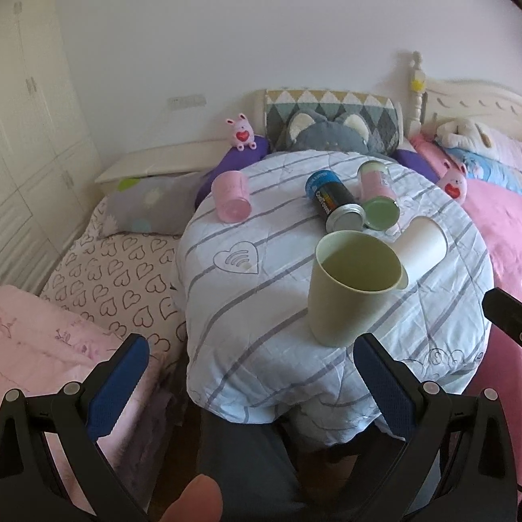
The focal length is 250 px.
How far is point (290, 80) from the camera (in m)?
1.055
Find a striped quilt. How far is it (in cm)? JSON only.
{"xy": [258, 365], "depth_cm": 27.1}
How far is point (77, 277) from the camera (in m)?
1.017
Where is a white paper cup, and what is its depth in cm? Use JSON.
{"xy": [421, 247], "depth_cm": 25.5}
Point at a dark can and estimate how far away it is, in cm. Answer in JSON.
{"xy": [340, 211], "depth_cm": 32.7}
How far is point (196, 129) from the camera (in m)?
1.417
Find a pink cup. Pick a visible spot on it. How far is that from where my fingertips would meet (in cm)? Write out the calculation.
Where the fingertips would meet: pixel (249, 328), depth ~ 13.1 cm
Pink cup: pixel (231, 194), depth ~ 38.0 cm
Forward = object depth - fingertip depth = 38.0 - 13.1 = 24.9 cm
Right of the fingertips ~ -2.9 cm
Down from the fingertips ~ -14.4 cm
Straight-line distance = sqrt(forward**2 + right**2 + down**2) = sqrt(24.9**2 + (-2.9)**2 + (-14.4)**2) = 28.9 cm
